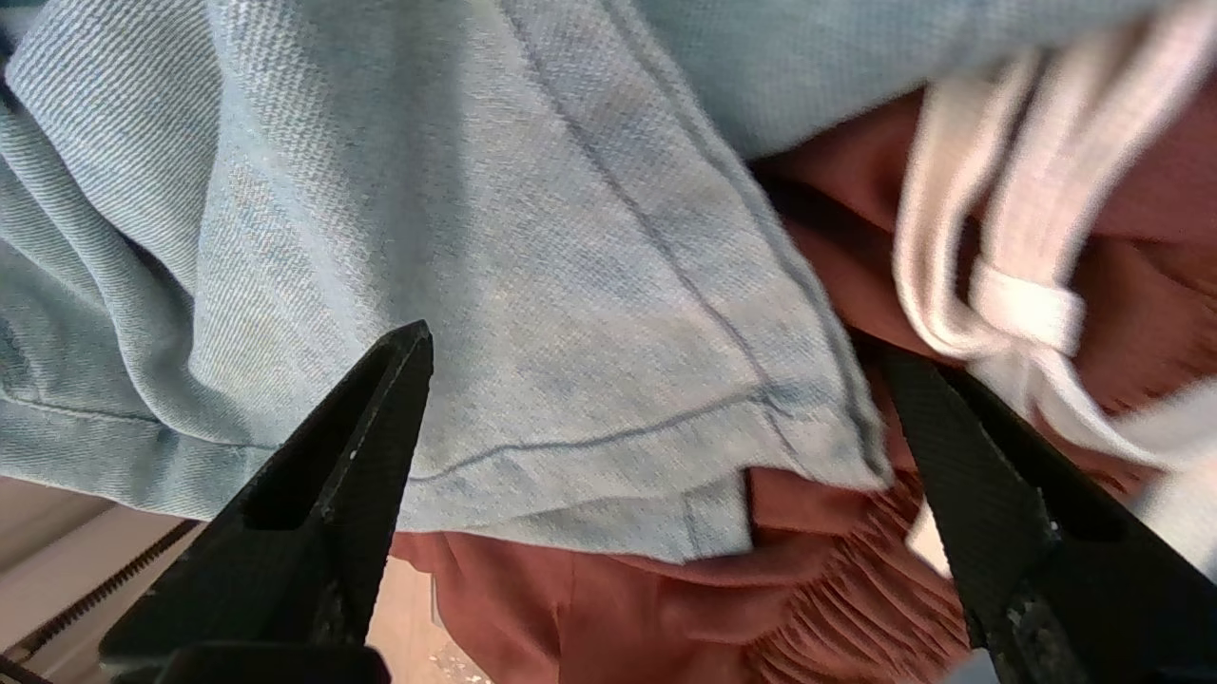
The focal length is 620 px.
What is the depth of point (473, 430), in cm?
15.2
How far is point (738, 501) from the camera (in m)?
0.157
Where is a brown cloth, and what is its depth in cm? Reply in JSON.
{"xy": [821, 609], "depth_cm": 15.5}
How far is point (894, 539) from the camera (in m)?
0.141
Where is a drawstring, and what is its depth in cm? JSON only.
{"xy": [1117, 84], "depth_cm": 7.5}
